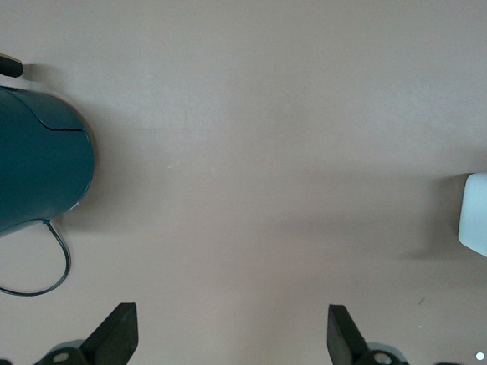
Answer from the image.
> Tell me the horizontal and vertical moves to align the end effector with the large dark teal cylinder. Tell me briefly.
Correction is 0.287 m to the left and 0.112 m up.
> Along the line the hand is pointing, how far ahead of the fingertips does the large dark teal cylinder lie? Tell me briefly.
The large dark teal cylinder: 0.289 m.
